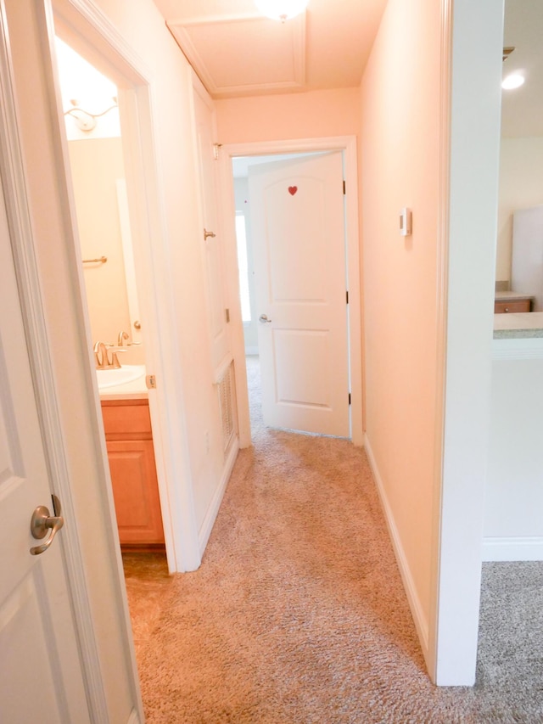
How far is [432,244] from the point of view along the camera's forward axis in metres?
1.37

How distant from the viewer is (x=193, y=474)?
6.98 ft

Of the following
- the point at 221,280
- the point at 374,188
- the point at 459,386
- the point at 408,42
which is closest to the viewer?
the point at 459,386

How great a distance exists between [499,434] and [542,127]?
11.6 feet

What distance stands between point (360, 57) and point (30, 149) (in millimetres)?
2158

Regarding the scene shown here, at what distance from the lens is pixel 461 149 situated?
1166 millimetres

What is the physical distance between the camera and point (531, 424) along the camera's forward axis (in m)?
1.91

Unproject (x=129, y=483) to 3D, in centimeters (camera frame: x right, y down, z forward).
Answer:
(-64, 54, 205)

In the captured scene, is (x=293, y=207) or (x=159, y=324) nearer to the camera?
(x=159, y=324)

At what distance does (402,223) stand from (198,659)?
5.72 feet

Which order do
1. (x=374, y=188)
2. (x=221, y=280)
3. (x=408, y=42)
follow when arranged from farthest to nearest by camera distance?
(x=221, y=280) > (x=374, y=188) > (x=408, y=42)

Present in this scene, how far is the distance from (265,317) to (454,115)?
2.54 m

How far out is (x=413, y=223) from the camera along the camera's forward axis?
1604mm

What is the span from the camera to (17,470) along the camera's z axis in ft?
2.84

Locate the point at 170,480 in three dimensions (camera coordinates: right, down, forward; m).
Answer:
(-0.43, 0.50, 1.95)

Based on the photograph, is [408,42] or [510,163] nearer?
[408,42]

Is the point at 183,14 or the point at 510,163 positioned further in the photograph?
the point at 510,163

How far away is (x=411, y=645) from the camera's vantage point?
1623 mm

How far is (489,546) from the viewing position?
204 cm

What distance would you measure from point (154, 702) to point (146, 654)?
0.20m

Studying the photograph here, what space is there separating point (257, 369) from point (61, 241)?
4718mm

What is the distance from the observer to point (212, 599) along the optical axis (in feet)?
6.26

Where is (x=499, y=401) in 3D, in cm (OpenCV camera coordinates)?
(94, 16, 190)
